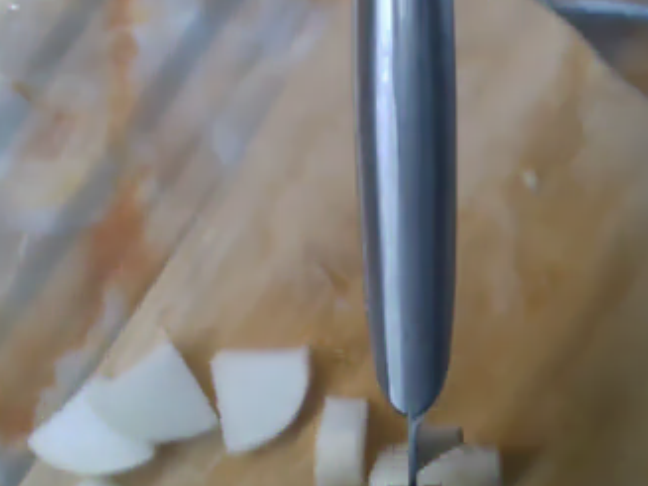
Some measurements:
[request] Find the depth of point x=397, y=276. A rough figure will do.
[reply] roughly 15 cm
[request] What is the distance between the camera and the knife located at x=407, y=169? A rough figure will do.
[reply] roughly 14 cm
